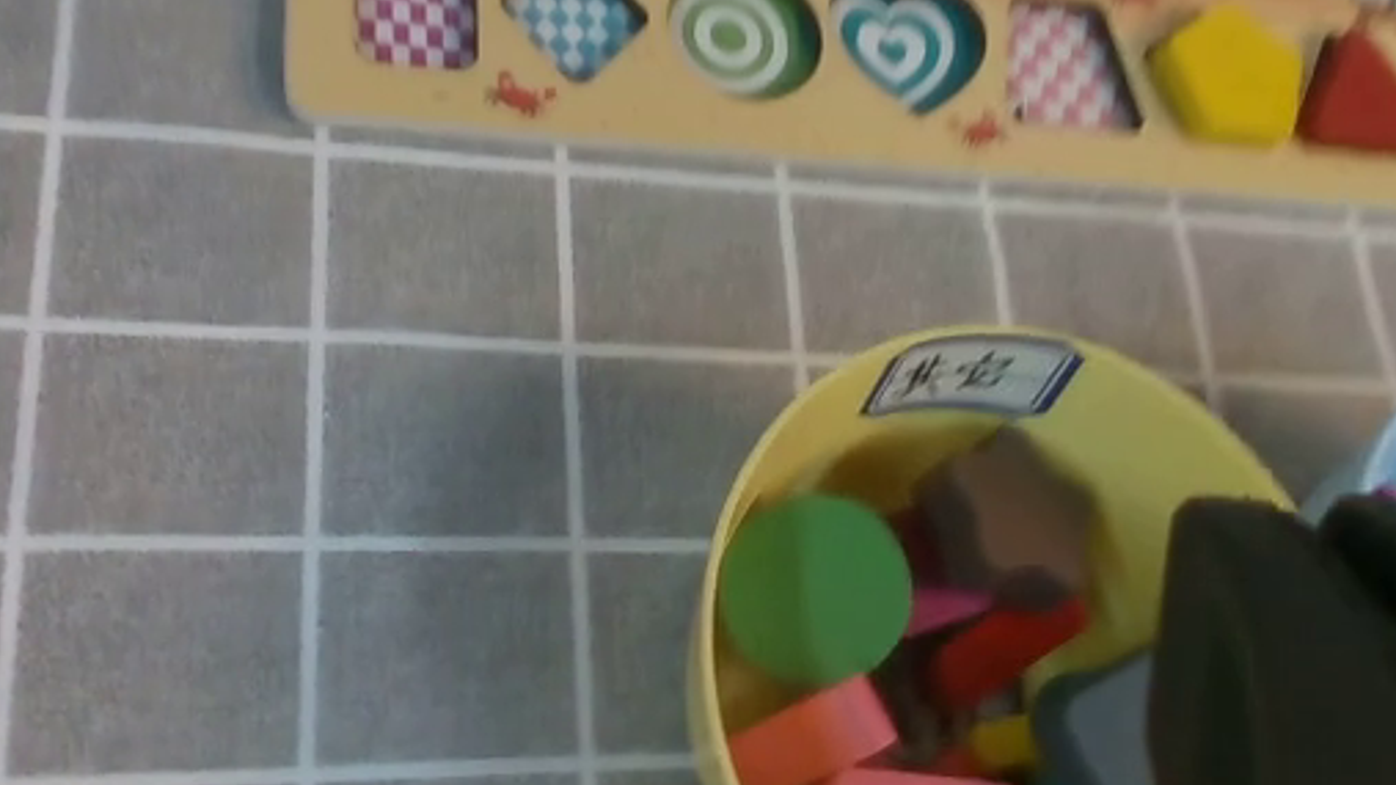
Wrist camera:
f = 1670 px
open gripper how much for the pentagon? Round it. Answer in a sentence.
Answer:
I'd put it at 4 centimeters.
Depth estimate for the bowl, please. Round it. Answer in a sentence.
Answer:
It's 26 centimeters away.
